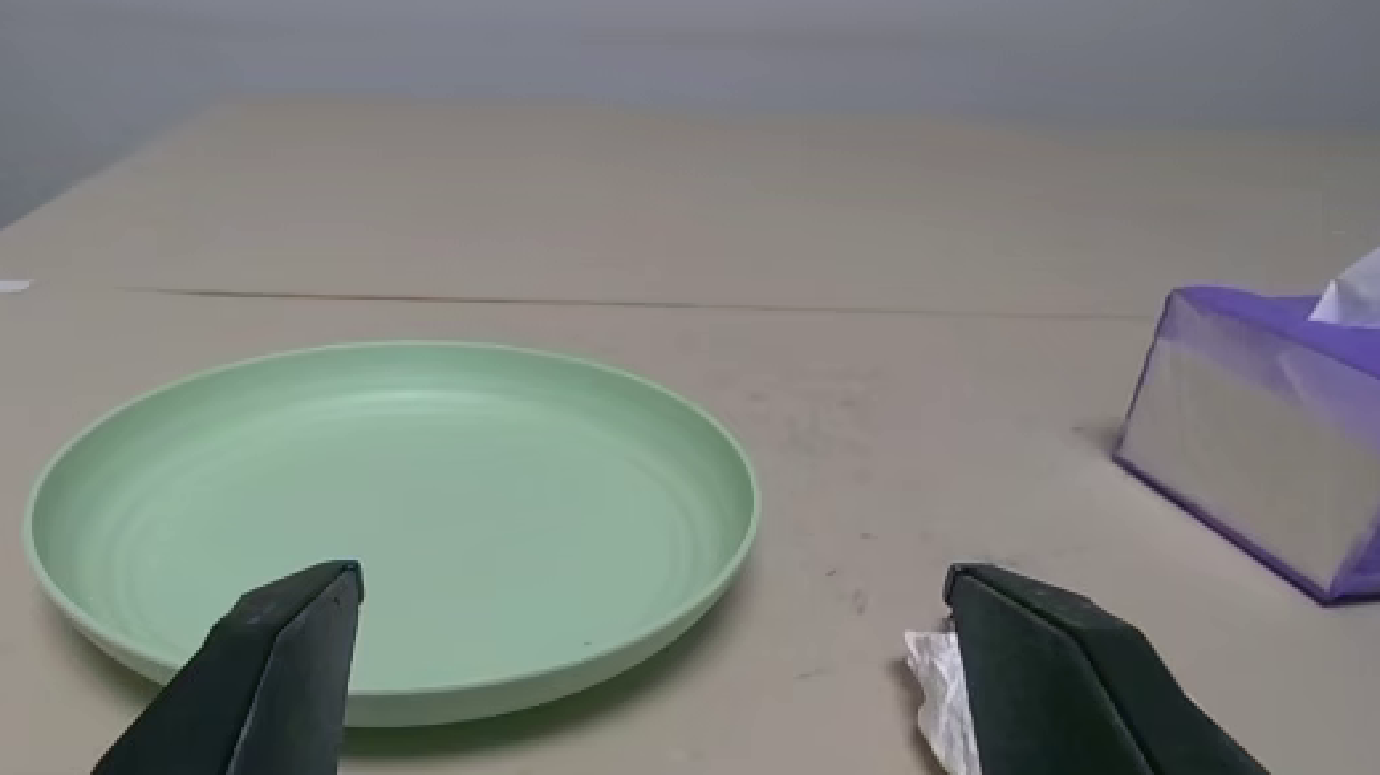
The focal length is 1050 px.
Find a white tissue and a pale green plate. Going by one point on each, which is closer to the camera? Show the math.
White tissue: at (932, 651), depth ≈ 26.2 cm
Pale green plate: at (542, 513), depth ≈ 30.9 cm
Depths: 26.2 < 30.9
Closer to the camera: white tissue
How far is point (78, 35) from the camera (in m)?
1.119
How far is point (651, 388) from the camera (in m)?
0.345
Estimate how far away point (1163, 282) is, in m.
0.568
